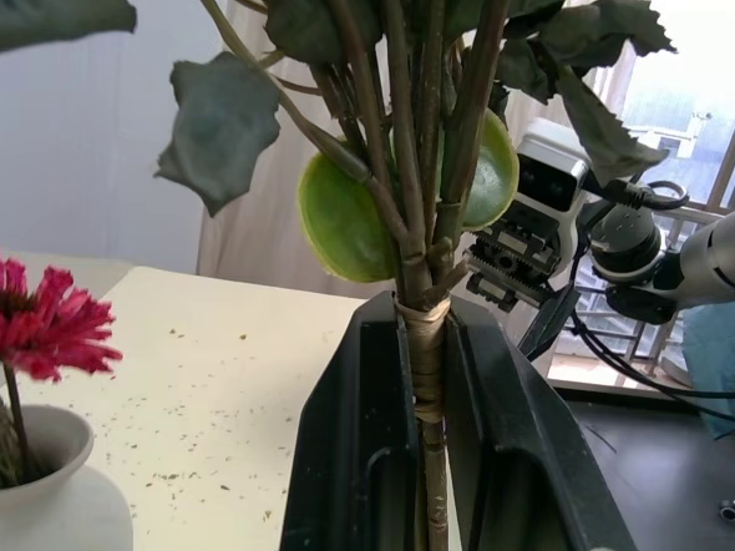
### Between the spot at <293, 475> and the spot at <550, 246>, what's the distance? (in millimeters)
269 millimetres

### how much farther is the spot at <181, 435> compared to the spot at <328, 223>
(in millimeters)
306 millimetres

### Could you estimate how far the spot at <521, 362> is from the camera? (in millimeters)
76 millimetres

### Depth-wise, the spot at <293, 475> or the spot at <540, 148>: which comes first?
the spot at <293, 475>

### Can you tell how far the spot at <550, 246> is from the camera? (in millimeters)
299 millimetres

